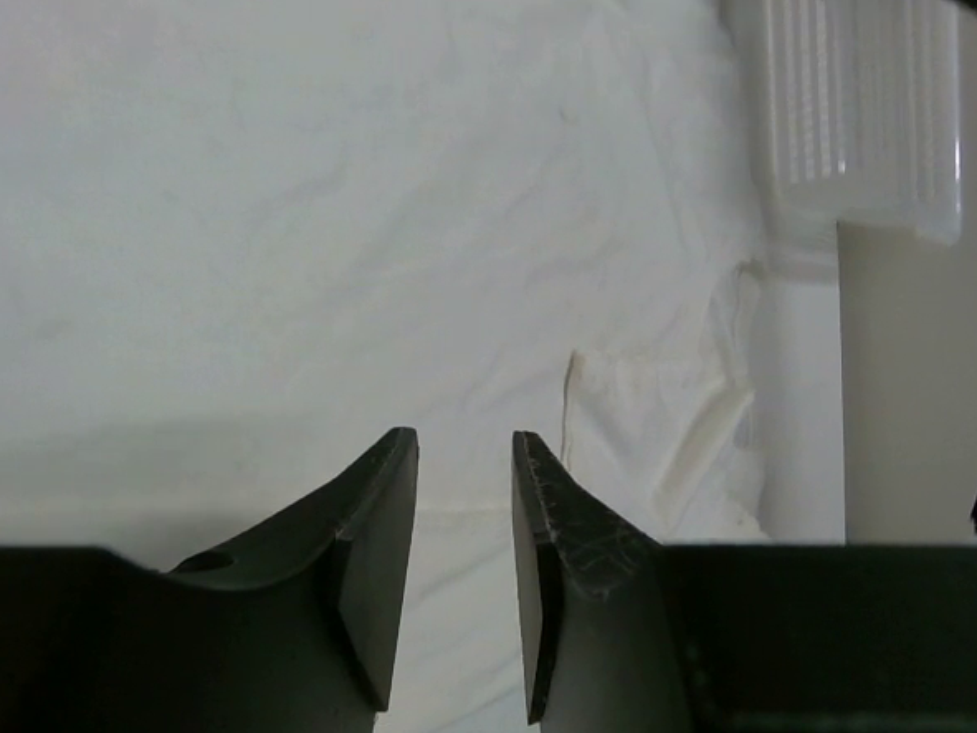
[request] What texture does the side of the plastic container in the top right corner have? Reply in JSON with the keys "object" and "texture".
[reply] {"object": "plastic container", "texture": "ribbed"}
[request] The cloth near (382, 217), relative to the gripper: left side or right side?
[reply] left
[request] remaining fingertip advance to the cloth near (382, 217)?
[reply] 126 mm
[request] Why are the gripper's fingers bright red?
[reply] The gripper's fingers aren't red; they are black.
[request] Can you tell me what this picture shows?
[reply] A dark two-fingered gripper reaches over a surface covered with wrinkled white fabric, with a folded piece of cloth at the right and a translucent plastic container in the top right corner.
